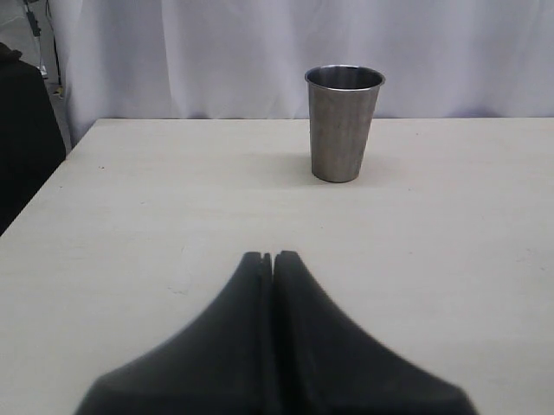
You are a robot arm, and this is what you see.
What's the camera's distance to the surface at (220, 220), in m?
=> approx. 0.453 m
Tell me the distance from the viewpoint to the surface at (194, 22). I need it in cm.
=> approx. 60.3 cm
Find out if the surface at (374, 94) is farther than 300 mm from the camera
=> yes
